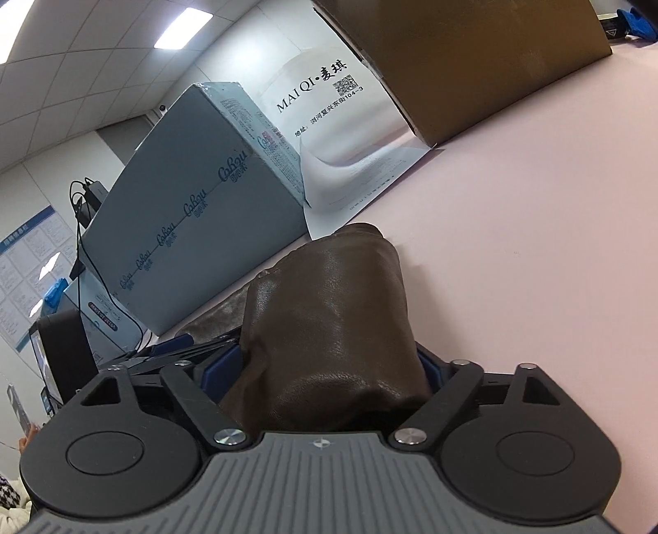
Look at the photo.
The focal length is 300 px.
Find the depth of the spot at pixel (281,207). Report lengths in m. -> 0.46 m
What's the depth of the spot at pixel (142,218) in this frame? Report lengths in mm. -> 486 mm
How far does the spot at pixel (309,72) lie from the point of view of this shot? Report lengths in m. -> 0.61 m
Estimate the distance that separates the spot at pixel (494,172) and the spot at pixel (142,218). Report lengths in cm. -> 54 cm
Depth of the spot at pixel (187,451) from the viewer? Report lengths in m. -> 0.05 m
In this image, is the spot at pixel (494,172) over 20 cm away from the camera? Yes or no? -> Yes
